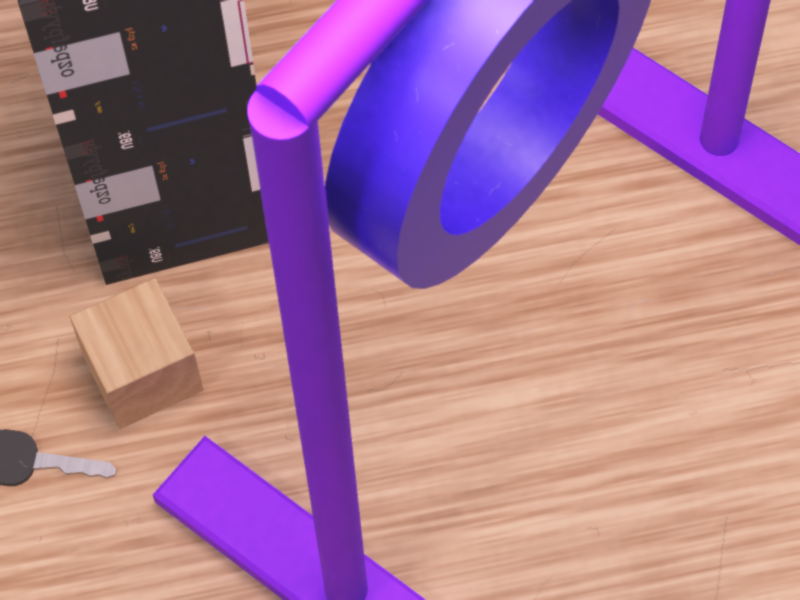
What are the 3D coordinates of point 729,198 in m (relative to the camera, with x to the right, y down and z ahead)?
(0.130, -0.040, 0.900)

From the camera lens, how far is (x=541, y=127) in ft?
2.07

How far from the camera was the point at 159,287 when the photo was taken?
33.54 inches

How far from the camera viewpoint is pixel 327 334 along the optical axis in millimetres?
614

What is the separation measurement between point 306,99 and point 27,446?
38.0 centimetres

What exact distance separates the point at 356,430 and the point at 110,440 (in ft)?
0.30

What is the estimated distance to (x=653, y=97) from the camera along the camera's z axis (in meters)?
0.91

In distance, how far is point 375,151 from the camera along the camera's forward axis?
55.5 cm

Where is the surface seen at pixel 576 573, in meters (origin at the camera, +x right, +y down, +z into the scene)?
(0.065, 0.100, 0.837)

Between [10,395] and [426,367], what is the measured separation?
159mm

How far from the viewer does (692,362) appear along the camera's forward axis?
0.87 meters

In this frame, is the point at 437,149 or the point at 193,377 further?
the point at 193,377

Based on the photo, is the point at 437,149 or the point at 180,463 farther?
the point at 180,463

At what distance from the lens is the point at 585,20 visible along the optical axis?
616 millimetres

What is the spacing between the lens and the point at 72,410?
0.87m

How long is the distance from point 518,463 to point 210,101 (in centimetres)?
18.2

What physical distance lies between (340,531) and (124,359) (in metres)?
0.14

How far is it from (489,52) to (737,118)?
1.149 feet

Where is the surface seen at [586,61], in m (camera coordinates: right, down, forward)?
(0.051, -0.065, 0.623)

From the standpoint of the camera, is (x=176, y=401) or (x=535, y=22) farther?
(x=176, y=401)

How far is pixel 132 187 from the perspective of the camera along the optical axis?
831 millimetres
